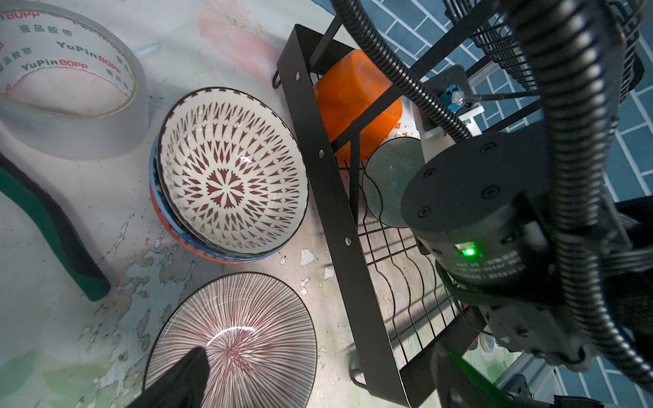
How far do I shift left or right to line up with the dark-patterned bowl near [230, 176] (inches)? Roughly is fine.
It's 3in to the left.
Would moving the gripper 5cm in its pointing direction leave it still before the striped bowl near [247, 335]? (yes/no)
Yes.
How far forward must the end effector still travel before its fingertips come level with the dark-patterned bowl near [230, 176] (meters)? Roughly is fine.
I'd say 0.14m.
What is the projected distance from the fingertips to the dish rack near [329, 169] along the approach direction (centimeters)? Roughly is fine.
Looks like 19cm.
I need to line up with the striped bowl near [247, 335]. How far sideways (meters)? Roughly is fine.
It comes to 0.06m to the left.
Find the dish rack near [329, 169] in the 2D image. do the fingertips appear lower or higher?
In the 2D image, the fingertips appear lower than the dish rack near [329, 169].
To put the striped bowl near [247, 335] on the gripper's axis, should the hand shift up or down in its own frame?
It's down.
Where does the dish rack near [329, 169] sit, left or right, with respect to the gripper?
I'm going with right.
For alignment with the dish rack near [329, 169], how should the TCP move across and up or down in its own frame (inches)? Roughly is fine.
Go 1in to the right and 1in up.
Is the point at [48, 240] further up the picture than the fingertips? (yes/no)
Yes.
